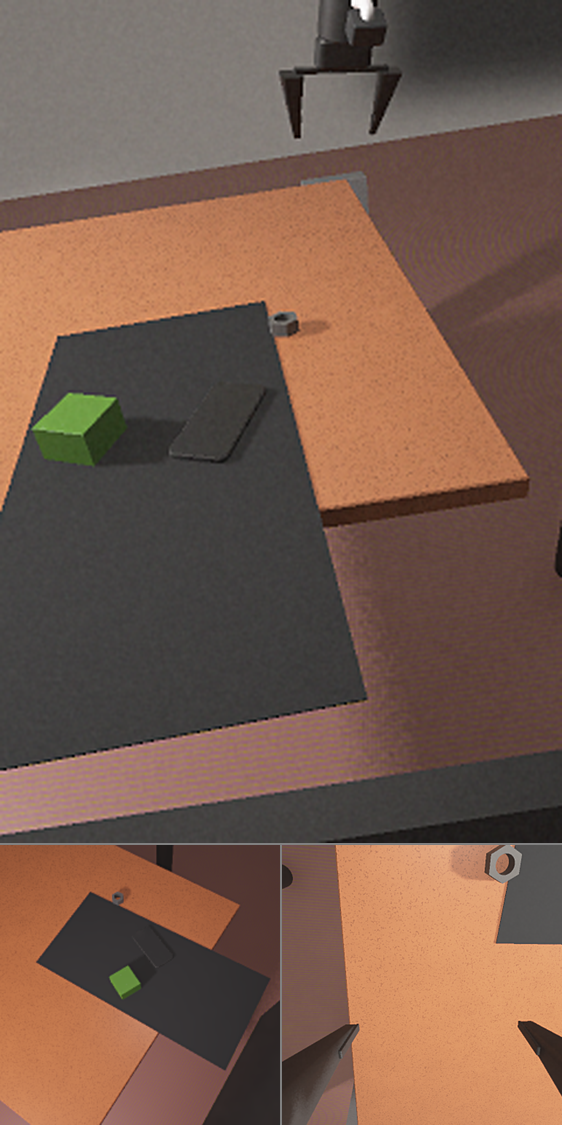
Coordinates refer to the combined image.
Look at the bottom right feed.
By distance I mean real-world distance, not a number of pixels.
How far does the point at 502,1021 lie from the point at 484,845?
0.294m

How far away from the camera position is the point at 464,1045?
0.481 metres

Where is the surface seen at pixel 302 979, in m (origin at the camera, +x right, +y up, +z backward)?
(-0.594, 0.027, -1.277)

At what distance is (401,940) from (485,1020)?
21.4 centimetres

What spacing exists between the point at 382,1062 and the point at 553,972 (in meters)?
0.348

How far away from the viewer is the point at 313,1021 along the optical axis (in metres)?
1.412

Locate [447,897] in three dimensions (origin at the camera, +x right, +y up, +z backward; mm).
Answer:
(34, 119, -338)

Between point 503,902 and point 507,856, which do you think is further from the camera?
point 503,902

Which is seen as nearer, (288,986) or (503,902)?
(503,902)

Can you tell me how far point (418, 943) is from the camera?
0.368 metres

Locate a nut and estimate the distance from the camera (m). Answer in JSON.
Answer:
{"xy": [511, 867], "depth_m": 0.311}

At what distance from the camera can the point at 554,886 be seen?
0.339 metres

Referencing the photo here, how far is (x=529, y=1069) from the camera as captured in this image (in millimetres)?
533

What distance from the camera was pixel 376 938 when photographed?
0.360 metres

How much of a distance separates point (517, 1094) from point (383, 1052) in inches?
13.30

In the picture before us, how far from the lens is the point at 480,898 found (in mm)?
342

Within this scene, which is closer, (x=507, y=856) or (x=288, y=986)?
(x=507, y=856)

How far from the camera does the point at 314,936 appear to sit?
117.2cm
